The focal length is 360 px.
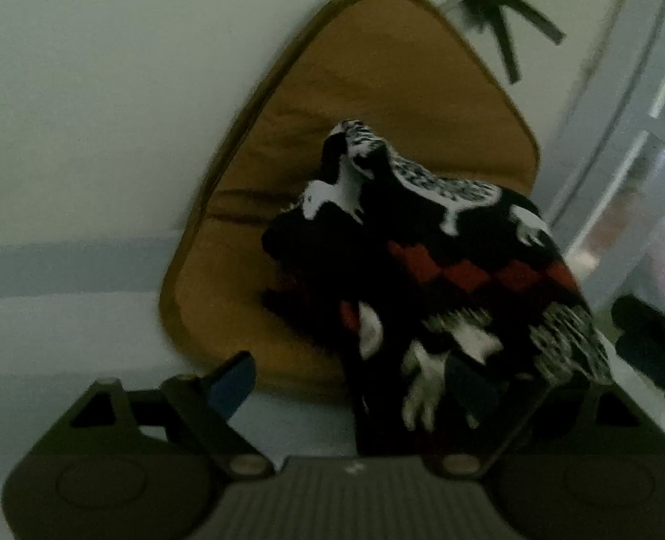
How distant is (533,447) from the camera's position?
0.058 meters

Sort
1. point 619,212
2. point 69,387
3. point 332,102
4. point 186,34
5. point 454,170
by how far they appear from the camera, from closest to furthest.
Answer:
point 69,387, point 186,34, point 332,102, point 454,170, point 619,212

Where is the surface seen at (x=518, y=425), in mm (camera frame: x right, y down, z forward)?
(42, 36, 68)

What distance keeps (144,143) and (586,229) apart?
59.9 cm

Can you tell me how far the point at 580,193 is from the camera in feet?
1.533

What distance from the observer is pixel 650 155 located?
347 mm

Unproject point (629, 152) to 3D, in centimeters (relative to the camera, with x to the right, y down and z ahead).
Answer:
(44.7, -18.4, 38.2)

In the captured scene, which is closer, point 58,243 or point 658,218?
point 58,243

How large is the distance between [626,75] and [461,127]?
37.1 centimetres

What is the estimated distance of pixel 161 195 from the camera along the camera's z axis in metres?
0.259

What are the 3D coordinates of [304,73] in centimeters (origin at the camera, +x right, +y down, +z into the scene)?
(-2.1, -13.7, 22.2)

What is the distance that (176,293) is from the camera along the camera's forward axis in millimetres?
202

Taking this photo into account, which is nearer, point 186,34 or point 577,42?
point 186,34

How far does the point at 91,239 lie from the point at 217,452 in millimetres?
218

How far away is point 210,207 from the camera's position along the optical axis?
0.831ft

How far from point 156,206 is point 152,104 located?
0.084 metres

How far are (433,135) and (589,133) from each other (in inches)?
13.78

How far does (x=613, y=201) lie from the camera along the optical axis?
0.427 metres

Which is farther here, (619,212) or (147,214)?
(619,212)

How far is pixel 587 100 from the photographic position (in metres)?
0.408

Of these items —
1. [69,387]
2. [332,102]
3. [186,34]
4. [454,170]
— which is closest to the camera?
[69,387]

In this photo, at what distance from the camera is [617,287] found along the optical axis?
1.300 feet

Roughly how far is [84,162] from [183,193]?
3.45 inches
